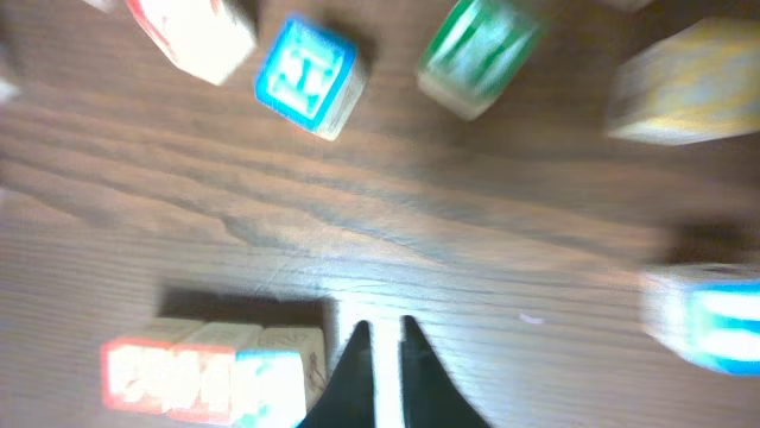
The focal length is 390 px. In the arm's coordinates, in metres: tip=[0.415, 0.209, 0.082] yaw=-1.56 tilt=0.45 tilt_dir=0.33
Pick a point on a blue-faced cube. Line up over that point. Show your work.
Blue-faced cube: at (701, 309)
Going straight down, the gripper lands at: (404, 286)
Offset right in the image ≈ 0.107 m
Offset up in the image ≈ 0.001 m
Image right, in the arm's axes = (cos(yaw), sin(yaw)) = (cos(-1.56), sin(-1.56)) = (0.011, -1.000)
Image up, in the arm's axes = (-sin(yaw), cos(yaw)) = (1.000, 0.011)
Move = offset right * image right + offset up * image up = 0.107 * (0.011, -1.000) + 0.001 * (1.000, 0.011) = (0.002, -0.107) m
New position = tip + move = (0.415, 0.209) + (0.002, -0.107) = (0.417, 0.102) m
Length of the move = sqrt(0.002^2 + (-0.107)^2) = 0.107 m
Lined up before the move (within 0.02 m)? 0.107 >= 0.02, so no
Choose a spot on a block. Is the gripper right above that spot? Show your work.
Block: at (476, 54)
Going straight down, the gripper lands at: (404, 286)
Offset right in the image ≈ 0.029 m
Offset up in the image ≈ 0.093 m
Image right, in the arm's axes = (cos(yaw), sin(yaw)) = (cos(-1.56), sin(-1.56)) = (0.011, -1.000)
Image up, in the arm's axes = (-sin(yaw), cos(yaw)) = (1.000, 0.011)
Move = offset right * image right + offset up * image up = 0.029 * (0.011, -1.000) + 0.093 * (1.000, 0.011) = (0.093, -0.028) m
New position = tip + move = (0.415, 0.209) + (0.093, -0.028) = (0.508, 0.181) m
Length of the move = sqrt(0.093^2 + (-0.028)^2) = 0.097 m
Lined up (within 0.02 m)? 0.097 >= 0.02, so no
